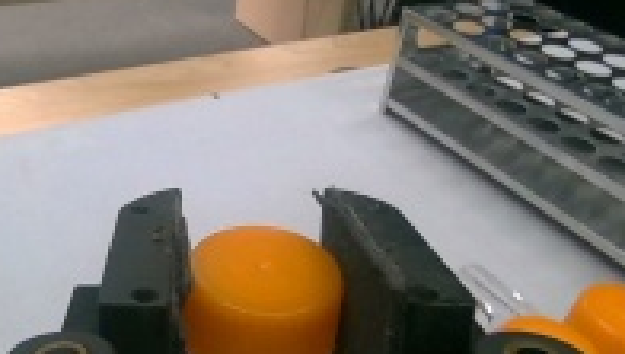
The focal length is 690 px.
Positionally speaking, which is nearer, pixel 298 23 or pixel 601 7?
pixel 601 7

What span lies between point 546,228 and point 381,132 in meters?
0.122

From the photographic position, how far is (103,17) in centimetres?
241.9

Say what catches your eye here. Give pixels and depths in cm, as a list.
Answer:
- tube (259,320): 9.1 cm

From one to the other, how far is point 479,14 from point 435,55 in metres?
0.039

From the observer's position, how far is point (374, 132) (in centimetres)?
47.7

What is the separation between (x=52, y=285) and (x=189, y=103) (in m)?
0.199

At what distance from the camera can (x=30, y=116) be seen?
460 mm

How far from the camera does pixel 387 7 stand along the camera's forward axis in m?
2.015

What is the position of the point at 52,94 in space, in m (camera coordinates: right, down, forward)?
(-0.191, -0.062, 0.491)

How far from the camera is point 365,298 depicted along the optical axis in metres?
0.092

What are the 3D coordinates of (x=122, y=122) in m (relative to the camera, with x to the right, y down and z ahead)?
(-0.122, -0.035, 0.435)

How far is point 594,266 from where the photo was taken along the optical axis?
0.387m

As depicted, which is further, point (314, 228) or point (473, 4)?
point (473, 4)

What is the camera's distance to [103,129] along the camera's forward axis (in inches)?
16.80

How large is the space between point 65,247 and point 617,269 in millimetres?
283

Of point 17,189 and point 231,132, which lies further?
point 231,132

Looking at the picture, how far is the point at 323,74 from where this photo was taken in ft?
1.770
